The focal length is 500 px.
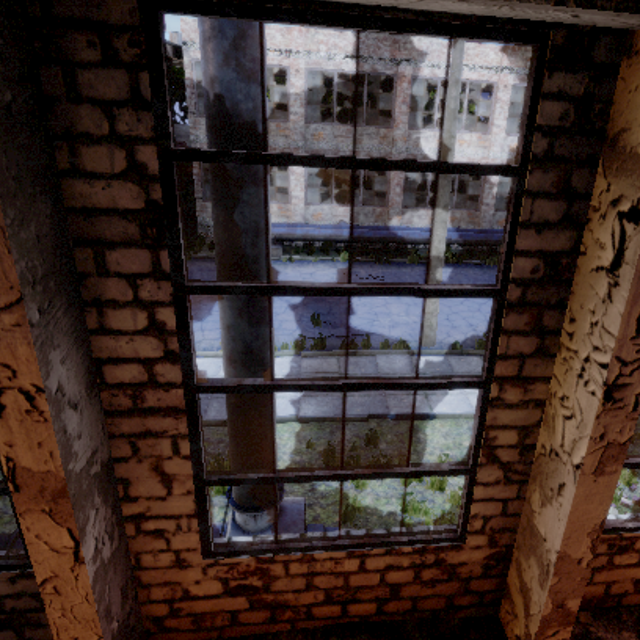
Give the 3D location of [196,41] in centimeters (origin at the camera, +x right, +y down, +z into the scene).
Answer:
(-476, -1111, 2082)

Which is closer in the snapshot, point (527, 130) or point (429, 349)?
point (527, 130)

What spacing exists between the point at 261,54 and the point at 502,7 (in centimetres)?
250

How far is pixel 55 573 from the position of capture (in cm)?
445

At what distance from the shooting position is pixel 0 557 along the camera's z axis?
18.3ft

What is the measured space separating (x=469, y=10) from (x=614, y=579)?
6588 millimetres

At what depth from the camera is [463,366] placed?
43.3 ft

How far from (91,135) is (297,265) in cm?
1736

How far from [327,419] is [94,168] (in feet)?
25.7

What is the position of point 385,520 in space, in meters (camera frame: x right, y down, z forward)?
(1.12, 3.33, 8.29)

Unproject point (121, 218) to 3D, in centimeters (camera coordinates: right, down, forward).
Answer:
(-149, -78, 409)

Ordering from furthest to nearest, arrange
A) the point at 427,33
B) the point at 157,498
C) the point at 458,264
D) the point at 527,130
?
the point at 458,264 → the point at 157,498 → the point at 527,130 → the point at 427,33

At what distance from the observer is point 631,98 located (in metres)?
3.50

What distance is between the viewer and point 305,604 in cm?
587

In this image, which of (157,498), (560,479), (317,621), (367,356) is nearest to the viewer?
(560,479)

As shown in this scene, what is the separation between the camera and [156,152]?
3897mm

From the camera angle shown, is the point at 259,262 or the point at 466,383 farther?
the point at 259,262

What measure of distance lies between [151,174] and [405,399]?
8.92 meters

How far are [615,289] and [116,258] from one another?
3947 millimetres

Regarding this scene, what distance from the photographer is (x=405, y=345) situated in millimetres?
13937

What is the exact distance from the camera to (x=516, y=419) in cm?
492

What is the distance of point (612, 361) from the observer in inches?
148

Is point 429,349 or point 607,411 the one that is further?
point 429,349
